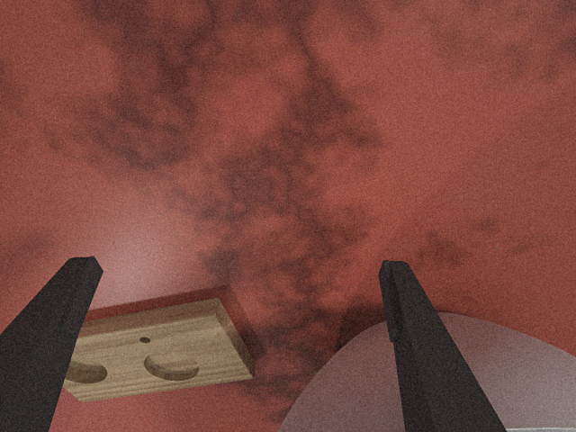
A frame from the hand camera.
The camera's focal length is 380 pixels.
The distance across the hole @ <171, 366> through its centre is 3 cm.
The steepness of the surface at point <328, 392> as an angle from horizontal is 65°.
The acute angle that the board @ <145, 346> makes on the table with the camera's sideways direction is 15°.
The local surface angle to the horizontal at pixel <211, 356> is 0°.
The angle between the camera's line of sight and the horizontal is 52°.
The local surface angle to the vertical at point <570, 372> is 22°.
